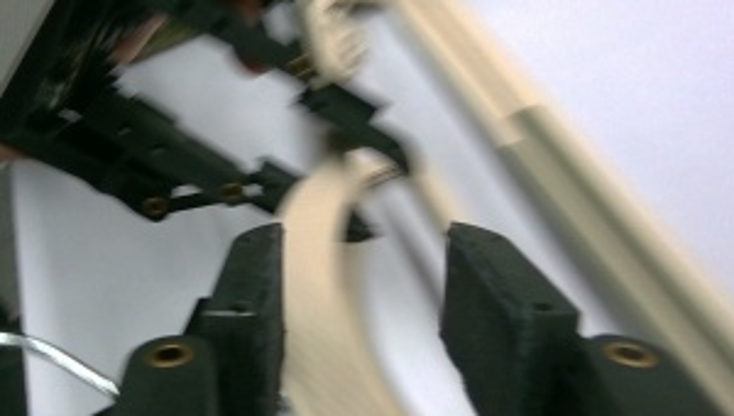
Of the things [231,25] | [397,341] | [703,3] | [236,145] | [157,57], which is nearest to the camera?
[231,25]

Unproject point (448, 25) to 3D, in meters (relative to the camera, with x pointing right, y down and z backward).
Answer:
(0.041, -0.092, -0.279)

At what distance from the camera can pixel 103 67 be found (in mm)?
142

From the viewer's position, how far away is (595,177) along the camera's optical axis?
215 millimetres

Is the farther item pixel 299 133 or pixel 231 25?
pixel 299 133

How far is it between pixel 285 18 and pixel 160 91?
8.1cm

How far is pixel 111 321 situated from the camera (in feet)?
0.66

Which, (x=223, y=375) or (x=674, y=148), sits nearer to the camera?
(x=223, y=375)

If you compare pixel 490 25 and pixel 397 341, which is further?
pixel 490 25

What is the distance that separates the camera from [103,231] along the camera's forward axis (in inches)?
8.90

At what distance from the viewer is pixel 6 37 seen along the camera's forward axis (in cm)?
10.6

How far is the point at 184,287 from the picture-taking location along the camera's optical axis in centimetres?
20.5

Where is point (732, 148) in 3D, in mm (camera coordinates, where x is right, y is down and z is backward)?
(140, -23, -218)

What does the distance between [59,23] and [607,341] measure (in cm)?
12.9

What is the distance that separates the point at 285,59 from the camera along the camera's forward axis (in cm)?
15.0

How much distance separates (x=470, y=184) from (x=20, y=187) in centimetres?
21.3

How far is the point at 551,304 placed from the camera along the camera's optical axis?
0.07 meters

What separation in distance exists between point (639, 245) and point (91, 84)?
0.608 ft

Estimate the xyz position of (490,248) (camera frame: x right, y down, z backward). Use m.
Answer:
(0.020, 0.007, -0.090)

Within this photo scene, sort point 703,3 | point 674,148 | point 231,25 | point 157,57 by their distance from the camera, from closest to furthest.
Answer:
point 231,25 < point 674,148 < point 703,3 < point 157,57

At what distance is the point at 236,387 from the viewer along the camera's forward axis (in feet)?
0.23

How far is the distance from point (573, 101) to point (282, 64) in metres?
0.14

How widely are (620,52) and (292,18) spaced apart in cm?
16.7
